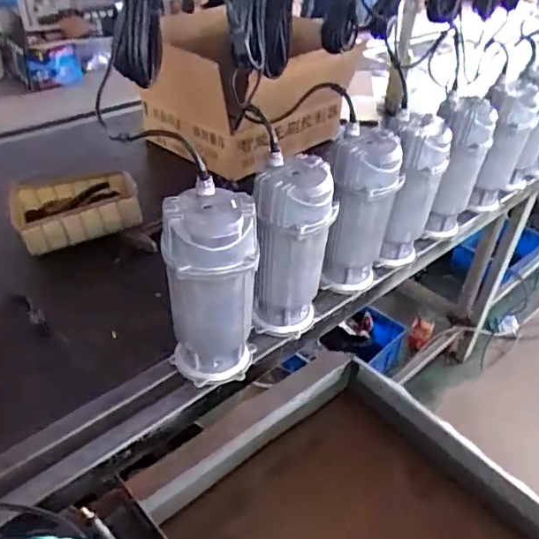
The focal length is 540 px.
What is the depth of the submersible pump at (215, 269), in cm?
80.7
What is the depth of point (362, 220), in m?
0.945
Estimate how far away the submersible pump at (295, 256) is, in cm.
90.9
